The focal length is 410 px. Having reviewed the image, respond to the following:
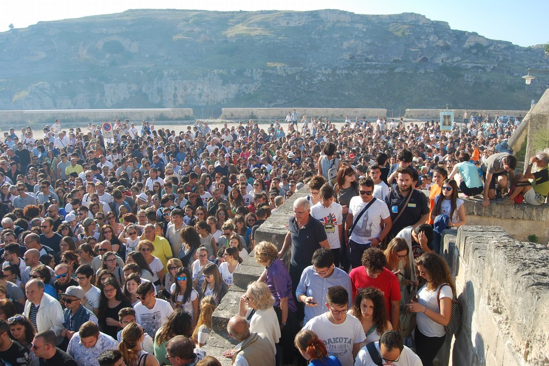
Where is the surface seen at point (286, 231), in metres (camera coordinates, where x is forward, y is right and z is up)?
(5.54, 0.16, -0.65)

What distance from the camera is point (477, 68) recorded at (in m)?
59.7

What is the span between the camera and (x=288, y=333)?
427 centimetres

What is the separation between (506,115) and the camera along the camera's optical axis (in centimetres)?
3181

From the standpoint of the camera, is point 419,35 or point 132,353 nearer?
point 132,353

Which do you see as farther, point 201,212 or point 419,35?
point 419,35

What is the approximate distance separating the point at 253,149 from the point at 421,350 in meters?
10.5

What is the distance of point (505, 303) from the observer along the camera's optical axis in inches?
109

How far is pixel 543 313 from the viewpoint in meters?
2.23

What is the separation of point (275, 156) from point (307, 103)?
133 feet

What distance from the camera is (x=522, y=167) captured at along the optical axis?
10914 mm

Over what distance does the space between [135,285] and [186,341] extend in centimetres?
170

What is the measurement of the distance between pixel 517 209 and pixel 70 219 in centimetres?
783

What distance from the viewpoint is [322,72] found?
189 feet

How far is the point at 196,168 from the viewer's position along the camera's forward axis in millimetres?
11281

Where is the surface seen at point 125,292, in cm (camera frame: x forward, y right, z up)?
(500, -180, -132)

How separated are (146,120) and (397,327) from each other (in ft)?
96.0

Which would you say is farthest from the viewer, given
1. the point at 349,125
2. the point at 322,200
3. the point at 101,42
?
the point at 101,42

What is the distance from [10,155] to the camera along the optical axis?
1361cm

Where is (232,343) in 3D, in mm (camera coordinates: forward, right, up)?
(4453, -453, -1728)

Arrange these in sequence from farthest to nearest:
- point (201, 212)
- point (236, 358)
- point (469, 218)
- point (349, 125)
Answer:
point (349, 125), point (201, 212), point (469, 218), point (236, 358)

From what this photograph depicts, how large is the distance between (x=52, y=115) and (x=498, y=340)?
105 ft

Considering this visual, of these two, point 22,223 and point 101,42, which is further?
point 101,42
